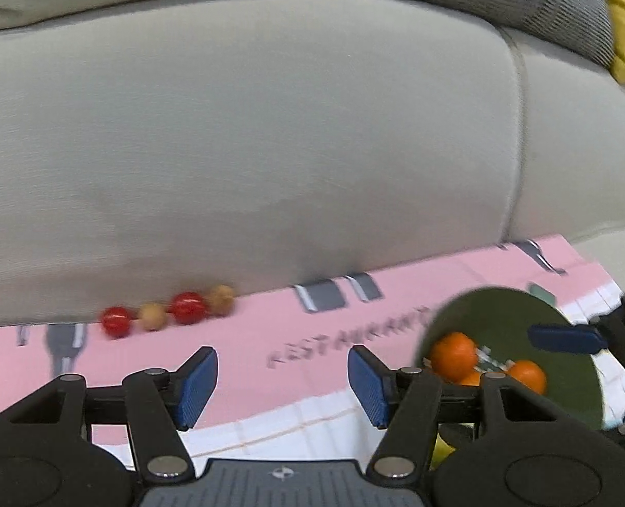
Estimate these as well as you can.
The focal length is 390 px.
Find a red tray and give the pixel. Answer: I don't see the red tray anywhere in the frame.
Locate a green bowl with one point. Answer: (514, 310)
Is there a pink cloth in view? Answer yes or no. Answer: Yes
